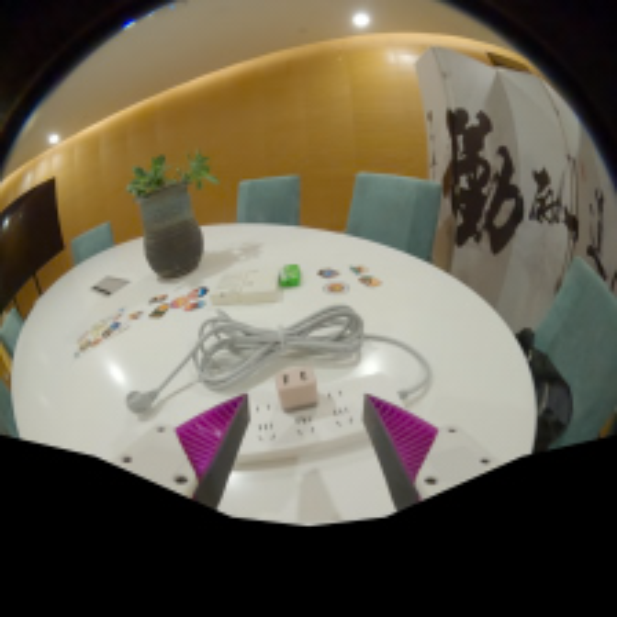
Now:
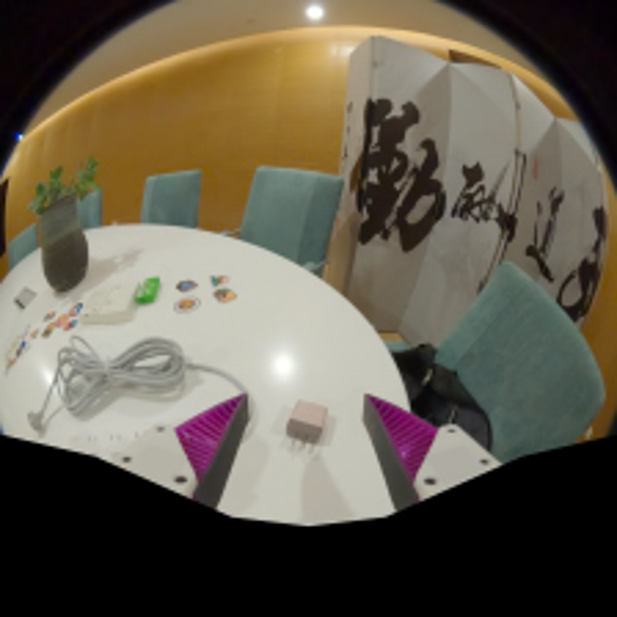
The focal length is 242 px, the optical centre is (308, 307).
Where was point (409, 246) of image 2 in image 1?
[497, 248]
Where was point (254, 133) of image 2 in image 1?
[336, 141]
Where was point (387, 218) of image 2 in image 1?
[478, 222]
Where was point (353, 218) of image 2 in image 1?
[449, 222]
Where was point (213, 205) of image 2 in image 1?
[301, 211]
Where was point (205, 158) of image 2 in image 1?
[289, 166]
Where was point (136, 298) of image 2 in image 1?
[280, 281]
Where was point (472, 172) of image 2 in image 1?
[540, 177]
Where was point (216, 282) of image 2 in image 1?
[356, 271]
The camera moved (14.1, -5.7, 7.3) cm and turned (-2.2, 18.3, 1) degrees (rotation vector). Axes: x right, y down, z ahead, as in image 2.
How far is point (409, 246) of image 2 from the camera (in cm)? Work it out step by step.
Same point in image 1: (497, 248)
Lens distortion: too large to triangulate
Estimated depth ≈ 118.7 cm
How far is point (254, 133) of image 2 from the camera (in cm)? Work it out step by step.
Same point in image 1: (336, 141)
Lens distortion: too large to triangulate
Estimated depth ≈ 187.1 cm
